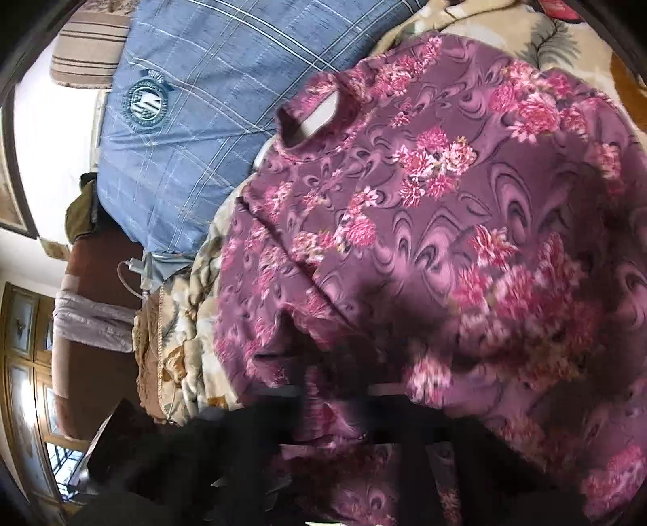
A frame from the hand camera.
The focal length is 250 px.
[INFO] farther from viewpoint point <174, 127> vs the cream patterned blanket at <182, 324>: the cream patterned blanket at <182, 324>
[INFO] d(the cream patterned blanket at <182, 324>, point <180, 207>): 274 mm
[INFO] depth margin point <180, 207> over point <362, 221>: 323 mm
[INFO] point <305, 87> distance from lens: 257 mm
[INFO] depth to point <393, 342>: 142 mm
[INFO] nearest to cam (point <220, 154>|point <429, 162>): point <429, 162>
